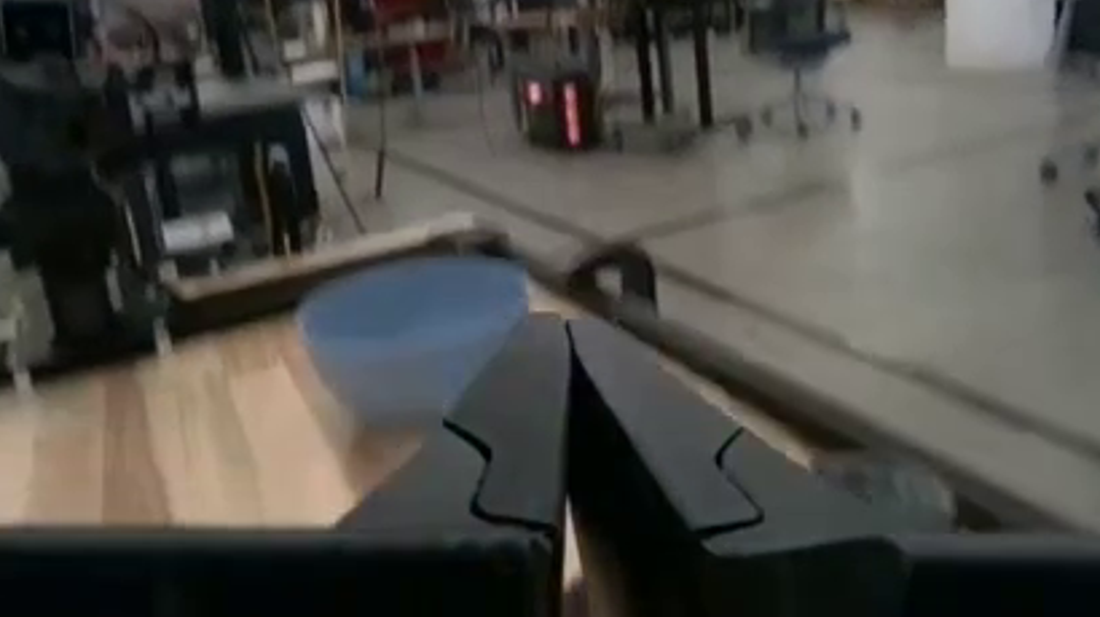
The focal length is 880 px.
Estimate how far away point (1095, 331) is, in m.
2.483
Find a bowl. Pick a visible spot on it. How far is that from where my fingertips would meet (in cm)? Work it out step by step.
Where the fingertips would meet: pixel (571, 357), depth ~ 10.9 cm
Bowl: pixel (406, 323), depth ~ 62.5 cm
Ahead = object depth - fingertip depth = 62.5 - 10.9 = 51.6 cm
Right of the fingertips ~ -6.8 cm
Down from the fingertips ~ 6.4 cm
Distance = sqrt(ahead**2 + right**2 + down**2) = sqrt(51.6**2 + (-6.8)**2 + 6.4**2) = 52.4 cm
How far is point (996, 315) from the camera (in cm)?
266.1
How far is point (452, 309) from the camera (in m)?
0.621
